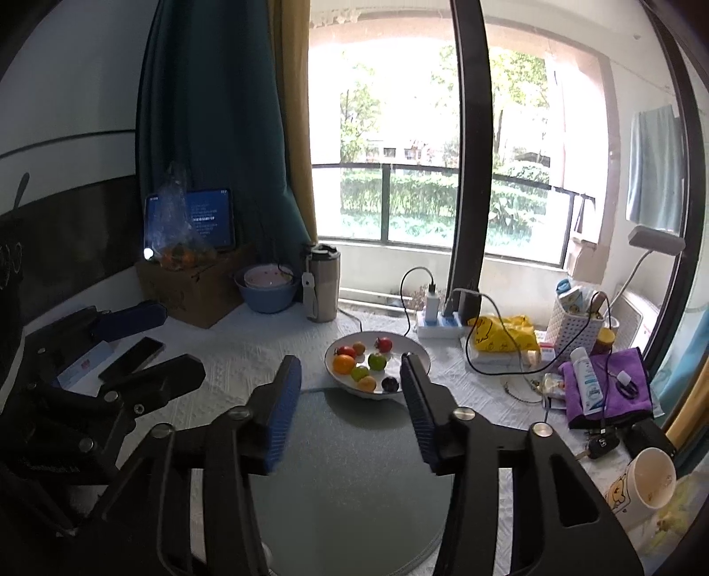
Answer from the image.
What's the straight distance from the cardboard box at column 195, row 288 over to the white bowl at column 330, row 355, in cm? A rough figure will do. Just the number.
31
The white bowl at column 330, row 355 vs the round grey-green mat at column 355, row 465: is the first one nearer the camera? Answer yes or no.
no
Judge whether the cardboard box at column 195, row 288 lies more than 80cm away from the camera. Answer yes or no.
no
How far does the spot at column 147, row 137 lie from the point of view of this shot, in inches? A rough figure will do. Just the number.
19
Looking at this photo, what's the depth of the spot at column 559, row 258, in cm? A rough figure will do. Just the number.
171
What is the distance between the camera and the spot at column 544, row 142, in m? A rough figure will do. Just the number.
1.38
